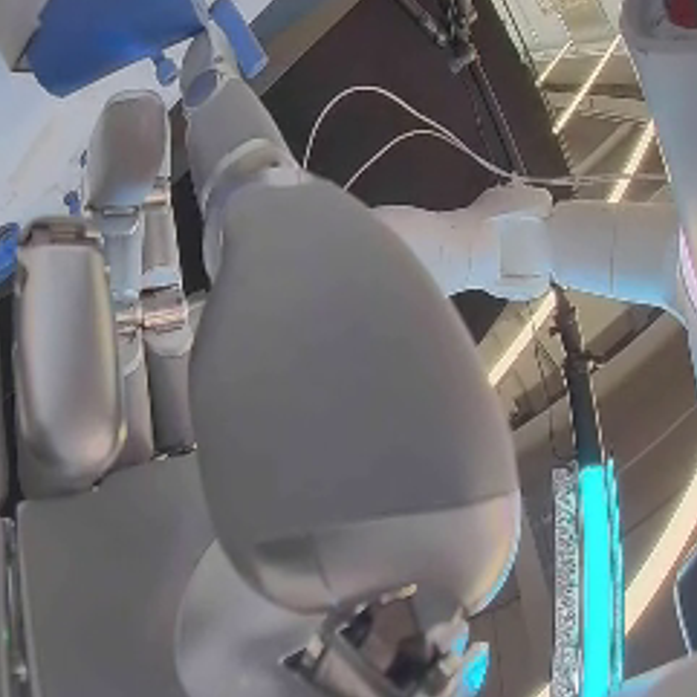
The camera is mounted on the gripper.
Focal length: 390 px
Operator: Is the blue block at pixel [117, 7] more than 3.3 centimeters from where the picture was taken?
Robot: Yes.
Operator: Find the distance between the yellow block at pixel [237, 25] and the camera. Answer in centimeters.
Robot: Yellow block not found.
